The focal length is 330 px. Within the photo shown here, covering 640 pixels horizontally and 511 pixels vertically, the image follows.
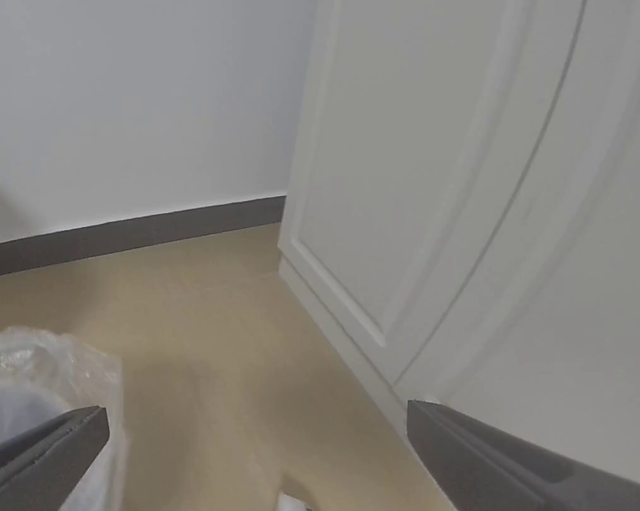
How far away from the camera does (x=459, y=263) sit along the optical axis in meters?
0.383

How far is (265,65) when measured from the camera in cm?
67.4

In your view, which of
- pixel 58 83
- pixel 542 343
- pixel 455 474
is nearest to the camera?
pixel 455 474

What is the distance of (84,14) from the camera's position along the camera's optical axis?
39.4 centimetres

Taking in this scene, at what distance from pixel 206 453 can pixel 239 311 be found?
1.023ft

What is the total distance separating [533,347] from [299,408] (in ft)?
1.267

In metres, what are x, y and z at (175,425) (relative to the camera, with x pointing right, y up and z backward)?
(-0.223, -0.280, -0.456)

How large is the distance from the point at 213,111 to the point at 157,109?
130 mm

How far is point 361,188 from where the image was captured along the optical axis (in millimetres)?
492

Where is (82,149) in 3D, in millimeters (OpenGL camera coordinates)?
(-483, 222, -536)

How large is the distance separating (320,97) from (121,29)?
39.9 centimetres

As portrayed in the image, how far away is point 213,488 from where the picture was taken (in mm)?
401

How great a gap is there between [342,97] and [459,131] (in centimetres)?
20.5

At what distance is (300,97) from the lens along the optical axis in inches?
30.77

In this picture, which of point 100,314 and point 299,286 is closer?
point 100,314

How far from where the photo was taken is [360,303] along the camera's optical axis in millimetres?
563

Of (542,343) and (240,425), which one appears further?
(240,425)

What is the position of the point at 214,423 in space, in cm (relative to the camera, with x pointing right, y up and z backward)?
(-16.3, -27.9, -48.1)

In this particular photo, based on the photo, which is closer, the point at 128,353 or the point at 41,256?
the point at 128,353

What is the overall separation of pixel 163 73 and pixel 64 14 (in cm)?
23.0

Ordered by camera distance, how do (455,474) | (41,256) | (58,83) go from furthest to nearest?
1. (41,256)
2. (58,83)
3. (455,474)

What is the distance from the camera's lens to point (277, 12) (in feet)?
2.008

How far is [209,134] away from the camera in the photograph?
27.52 inches
